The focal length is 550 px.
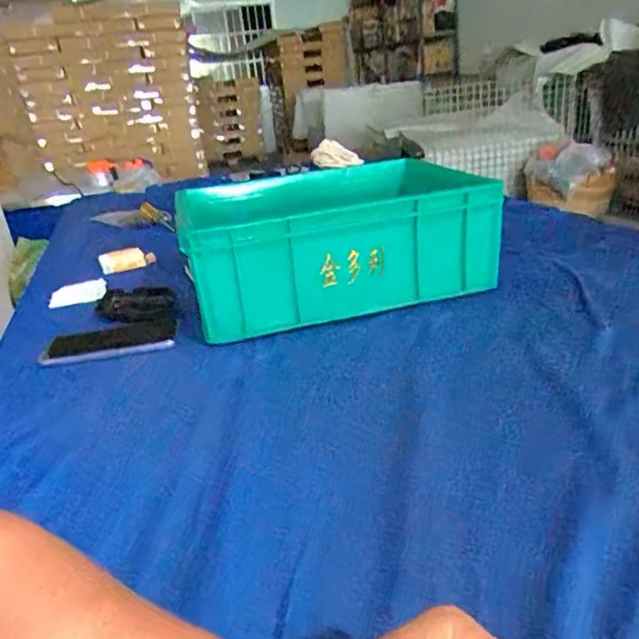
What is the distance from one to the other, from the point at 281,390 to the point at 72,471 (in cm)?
29.5

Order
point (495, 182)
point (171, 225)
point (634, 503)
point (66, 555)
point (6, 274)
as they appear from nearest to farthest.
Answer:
point (66, 555)
point (634, 503)
point (495, 182)
point (171, 225)
point (6, 274)

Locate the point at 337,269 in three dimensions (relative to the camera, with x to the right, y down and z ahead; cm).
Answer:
(2.2, -6.3, 70.3)

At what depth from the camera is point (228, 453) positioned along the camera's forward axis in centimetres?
72.2

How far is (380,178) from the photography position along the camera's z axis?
2.969 feet

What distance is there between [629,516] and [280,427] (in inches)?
15.83

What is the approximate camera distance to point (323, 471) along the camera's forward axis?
714 millimetres

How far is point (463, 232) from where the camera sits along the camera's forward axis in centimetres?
73.0

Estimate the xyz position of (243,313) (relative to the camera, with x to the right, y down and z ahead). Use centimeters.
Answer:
(-9.4, -0.7, 69.1)

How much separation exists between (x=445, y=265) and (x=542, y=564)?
0.374 meters

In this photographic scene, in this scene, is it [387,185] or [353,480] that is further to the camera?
[387,185]

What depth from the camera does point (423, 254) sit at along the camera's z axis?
2.373 feet

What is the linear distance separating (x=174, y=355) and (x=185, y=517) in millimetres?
214

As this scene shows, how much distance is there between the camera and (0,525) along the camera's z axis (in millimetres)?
316

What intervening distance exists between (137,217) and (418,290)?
3.068 feet

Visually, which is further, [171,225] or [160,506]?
[171,225]

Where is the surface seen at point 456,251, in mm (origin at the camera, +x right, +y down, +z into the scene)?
(181, -90, 732)

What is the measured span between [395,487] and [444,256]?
0.999ft

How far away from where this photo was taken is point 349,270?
0.702 m

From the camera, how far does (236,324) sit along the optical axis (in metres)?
0.691

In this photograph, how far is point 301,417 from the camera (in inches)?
28.01

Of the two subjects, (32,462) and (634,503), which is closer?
(634,503)

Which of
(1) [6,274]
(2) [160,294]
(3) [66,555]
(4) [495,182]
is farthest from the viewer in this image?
(1) [6,274]
